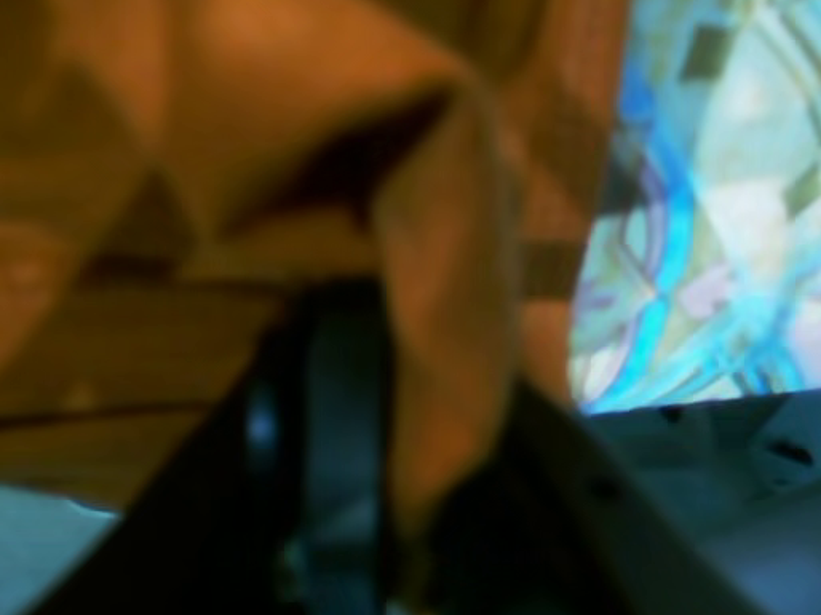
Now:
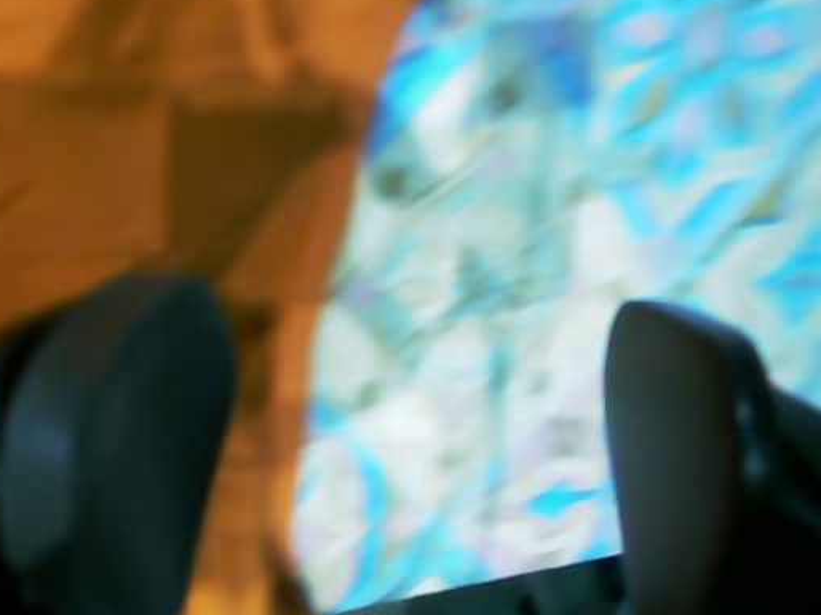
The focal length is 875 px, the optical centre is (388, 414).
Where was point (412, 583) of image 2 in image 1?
[693, 386]
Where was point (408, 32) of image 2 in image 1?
out of view
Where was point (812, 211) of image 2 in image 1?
out of view
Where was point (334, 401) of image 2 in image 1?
[649, 55]
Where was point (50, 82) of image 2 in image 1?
out of view
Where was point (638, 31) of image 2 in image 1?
out of view
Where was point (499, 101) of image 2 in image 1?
out of view
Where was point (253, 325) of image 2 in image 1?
out of view
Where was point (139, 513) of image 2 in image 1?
on the gripper
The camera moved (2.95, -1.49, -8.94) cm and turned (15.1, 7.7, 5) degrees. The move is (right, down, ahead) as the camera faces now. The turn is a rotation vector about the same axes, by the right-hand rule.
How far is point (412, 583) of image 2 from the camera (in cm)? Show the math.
Match in image 1: (693, 386)
Lens distortion: small
Corrected for the turn = (693, 386) rotated by (-15.1, -7.7, -5) degrees = (578, 596)
Shift in x = 578 − 412 = 166 px
Pixels from centre = 578 − 388 = 190 px
Depth = (focal length × move right − pixels from centre × move ahead) / shift = (875 × 2.95 − 190 × (-8.94)) / 166 = (2581.25 − (-1698.6)) / 166 = 4279.85 / 166 = 25.8 cm
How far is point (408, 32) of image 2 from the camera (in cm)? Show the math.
Match in image 1: out of view, so can't triangulate
Depth by eye ≈ 19.1 cm
